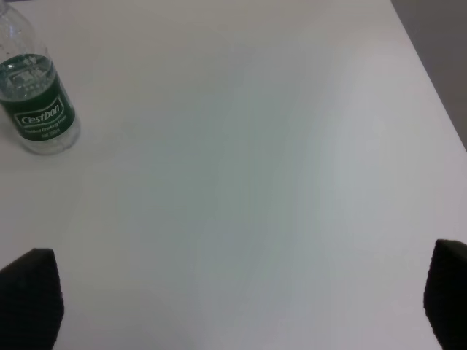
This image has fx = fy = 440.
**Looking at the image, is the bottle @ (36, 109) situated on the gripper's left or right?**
In this image, the bottle @ (36, 109) sits on the gripper's left.

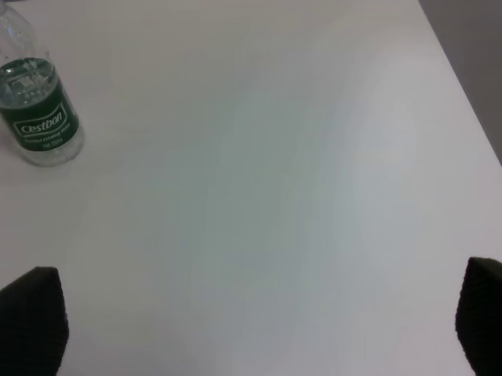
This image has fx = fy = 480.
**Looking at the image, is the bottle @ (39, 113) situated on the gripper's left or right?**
In this image, the bottle @ (39, 113) sits on the gripper's left.

